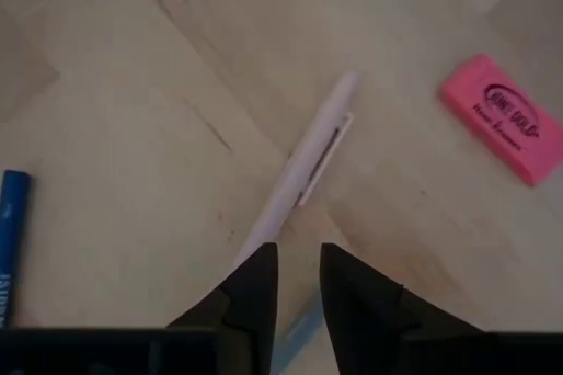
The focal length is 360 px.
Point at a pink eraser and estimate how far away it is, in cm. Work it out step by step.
Position in the image: (504, 116)
Edge pixels: (456, 69), (555, 167)
Size in pixels = sqrt((555 - 456)**2 + (167 - 69)**2) = 139 px
Actual size ~ 5.1 cm
Distance from the camera = focal length * actual size / size in pixels = 360 * 5.1 / 139 = 13.2 cm
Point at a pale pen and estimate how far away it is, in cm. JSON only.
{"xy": [309, 154], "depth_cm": 13.2}
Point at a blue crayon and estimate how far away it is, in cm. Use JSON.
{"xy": [6, 247], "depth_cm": 12.8}
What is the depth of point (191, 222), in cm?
13.3
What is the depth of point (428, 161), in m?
0.13
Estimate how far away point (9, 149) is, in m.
0.14
